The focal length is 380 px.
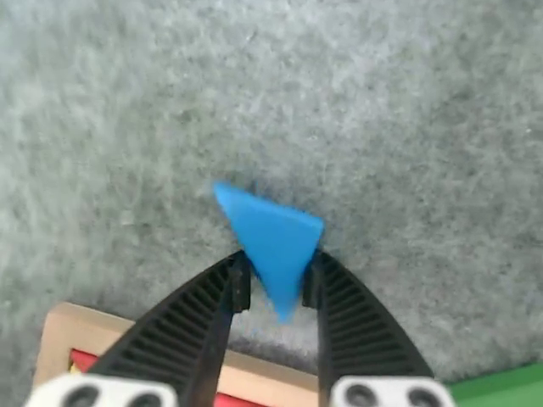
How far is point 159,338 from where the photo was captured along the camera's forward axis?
8.5 cm

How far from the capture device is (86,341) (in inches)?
4.66

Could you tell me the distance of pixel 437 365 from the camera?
0.12 m

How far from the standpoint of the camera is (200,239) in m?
0.12

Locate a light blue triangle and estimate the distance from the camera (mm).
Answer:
(271, 230), 109 mm

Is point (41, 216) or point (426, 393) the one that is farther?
point (41, 216)

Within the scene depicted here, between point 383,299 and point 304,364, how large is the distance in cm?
3.4

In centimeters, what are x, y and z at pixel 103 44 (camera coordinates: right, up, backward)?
(-5.0, 4.5, -10.9)

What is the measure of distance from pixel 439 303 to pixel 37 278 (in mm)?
128

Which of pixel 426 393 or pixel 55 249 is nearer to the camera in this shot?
pixel 426 393

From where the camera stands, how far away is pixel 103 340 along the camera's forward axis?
4.65 inches

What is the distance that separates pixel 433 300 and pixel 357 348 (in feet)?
0.15

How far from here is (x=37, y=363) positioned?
0.12 metres

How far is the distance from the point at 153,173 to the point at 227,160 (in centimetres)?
2.3

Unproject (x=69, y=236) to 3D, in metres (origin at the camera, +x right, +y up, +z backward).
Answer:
(-0.066, -0.010, -0.120)

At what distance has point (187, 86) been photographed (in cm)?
11.0

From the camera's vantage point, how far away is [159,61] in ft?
0.36

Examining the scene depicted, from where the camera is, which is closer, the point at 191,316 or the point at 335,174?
the point at 191,316
